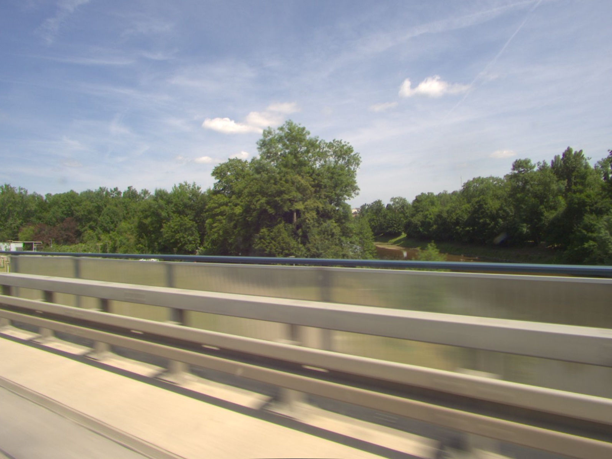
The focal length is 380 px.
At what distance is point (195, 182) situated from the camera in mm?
75247

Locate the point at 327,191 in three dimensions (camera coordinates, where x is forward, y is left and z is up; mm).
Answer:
(53205, -2977, 5162)

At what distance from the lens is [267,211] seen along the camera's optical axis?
147ft

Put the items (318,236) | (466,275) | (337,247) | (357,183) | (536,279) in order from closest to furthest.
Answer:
(536,279) < (466,275) < (337,247) < (318,236) < (357,183)

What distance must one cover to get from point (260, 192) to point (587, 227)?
67.0 m

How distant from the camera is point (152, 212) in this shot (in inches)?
2864

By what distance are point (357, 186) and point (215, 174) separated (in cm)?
2460

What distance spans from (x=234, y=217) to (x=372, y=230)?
981 inches

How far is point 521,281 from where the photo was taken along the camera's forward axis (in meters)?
2.92

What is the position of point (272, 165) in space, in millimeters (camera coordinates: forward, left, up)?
(44212, 4021, 7191)

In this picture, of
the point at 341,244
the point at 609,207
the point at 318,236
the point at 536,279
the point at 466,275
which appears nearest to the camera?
the point at 536,279

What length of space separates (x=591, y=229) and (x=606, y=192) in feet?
34.7

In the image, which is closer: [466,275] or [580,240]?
[466,275]

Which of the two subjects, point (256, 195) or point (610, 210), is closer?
point (256, 195)

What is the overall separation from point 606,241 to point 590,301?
7939 centimetres

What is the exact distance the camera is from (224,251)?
2686 inches

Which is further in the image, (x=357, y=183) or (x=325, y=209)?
(x=357, y=183)

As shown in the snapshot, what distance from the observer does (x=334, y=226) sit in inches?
1942

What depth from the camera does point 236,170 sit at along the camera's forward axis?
2349 inches

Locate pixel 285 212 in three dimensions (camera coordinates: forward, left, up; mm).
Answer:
(54826, 2996, 2454)

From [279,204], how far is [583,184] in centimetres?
6994

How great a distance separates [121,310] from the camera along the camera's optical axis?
5691mm

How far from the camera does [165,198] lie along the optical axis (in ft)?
237
